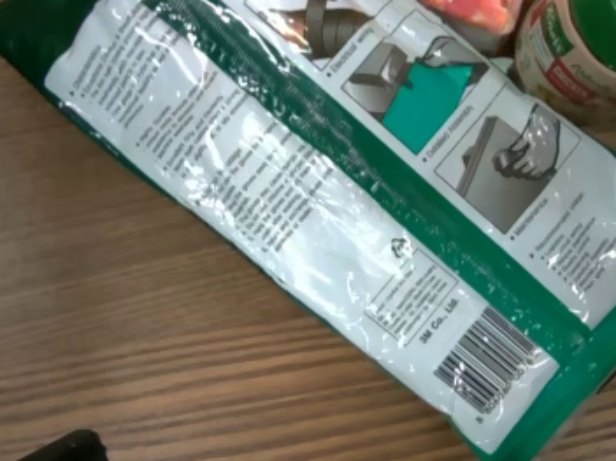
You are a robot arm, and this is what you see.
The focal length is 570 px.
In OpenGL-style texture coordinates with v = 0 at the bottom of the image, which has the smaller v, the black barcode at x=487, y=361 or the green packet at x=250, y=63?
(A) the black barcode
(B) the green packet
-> A
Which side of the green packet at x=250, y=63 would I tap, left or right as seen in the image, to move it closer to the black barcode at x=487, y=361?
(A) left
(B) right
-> A
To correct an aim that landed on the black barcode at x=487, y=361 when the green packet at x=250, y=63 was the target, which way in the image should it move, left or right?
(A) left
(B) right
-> A
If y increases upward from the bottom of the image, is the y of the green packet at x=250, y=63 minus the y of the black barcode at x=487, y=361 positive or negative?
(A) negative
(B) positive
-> B
